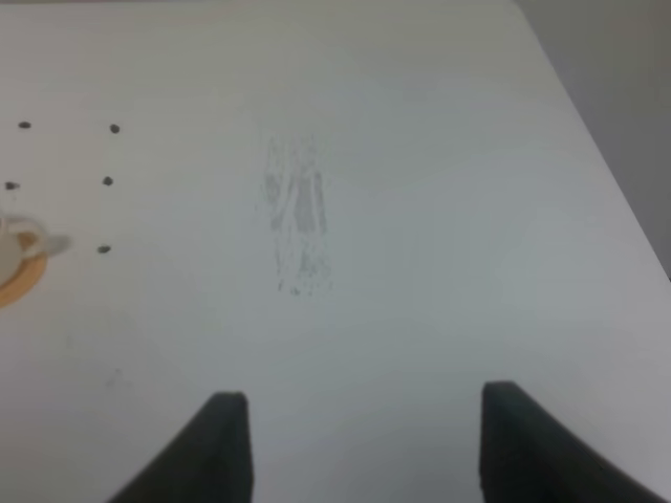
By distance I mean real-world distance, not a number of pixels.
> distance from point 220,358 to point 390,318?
Estimated: 11.4cm.
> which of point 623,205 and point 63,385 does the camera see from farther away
Point 623,205 is farther.
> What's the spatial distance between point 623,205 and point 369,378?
roughly 26.4cm
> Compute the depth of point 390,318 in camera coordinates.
Looks like 42.6cm.
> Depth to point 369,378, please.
About 39.5cm from the camera.
